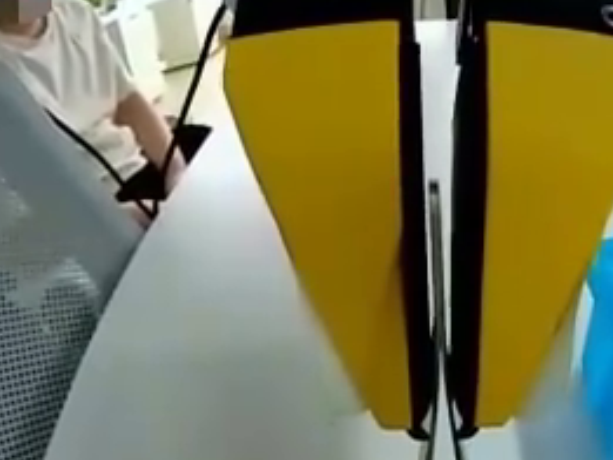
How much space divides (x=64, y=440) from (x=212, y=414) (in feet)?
0.245

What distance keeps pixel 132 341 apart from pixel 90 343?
2.8 cm

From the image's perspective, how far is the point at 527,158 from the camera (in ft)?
0.157

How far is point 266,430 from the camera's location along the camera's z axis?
16.9 centimetres

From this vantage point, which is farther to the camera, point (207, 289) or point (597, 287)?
point (207, 289)

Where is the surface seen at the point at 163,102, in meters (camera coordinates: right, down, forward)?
(-0.992, -0.864, 3.185)

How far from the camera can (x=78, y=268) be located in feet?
0.891

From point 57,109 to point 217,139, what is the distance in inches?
18.76

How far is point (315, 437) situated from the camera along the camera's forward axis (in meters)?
0.161

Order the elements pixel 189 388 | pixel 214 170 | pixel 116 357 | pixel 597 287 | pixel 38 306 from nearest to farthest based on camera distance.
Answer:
pixel 597 287 < pixel 189 388 < pixel 116 357 < pixel 38 306 < pixel 214 170

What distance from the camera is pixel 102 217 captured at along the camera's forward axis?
292mm

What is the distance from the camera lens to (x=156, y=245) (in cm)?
29.4

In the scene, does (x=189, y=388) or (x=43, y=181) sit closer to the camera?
(x=189, y=388)

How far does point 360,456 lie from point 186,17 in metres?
4.041

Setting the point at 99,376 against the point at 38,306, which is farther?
the point at 38,306

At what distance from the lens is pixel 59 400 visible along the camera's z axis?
0.230m

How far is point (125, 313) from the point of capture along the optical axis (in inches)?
9.68

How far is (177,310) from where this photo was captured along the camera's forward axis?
238mm

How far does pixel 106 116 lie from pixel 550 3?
0.917 meters

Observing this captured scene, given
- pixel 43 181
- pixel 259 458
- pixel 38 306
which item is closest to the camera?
pixel 259 458

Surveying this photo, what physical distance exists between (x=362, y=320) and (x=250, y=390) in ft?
0.480

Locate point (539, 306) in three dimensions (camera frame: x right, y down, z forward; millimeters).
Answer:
(24, 8, 48)

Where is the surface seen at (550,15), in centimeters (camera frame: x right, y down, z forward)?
(2.6, -2.6, 4.8)
